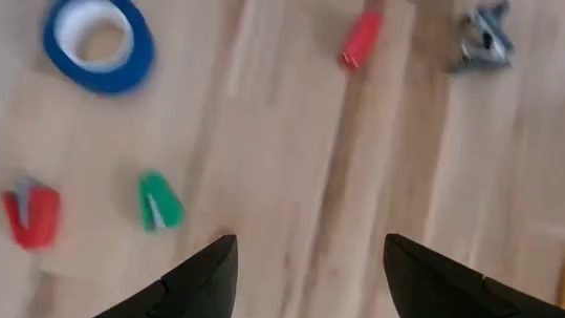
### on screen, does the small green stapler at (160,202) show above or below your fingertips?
Above

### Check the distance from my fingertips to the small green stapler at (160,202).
About 14.5 cm

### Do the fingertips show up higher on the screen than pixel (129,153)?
No

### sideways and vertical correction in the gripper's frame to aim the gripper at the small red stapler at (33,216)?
16.8 cm left / 3.5 cm down

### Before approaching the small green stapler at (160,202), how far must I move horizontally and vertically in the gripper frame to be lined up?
9.1 cm left / 3.0 cm down

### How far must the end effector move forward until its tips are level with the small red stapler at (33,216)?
About 9.5 cm

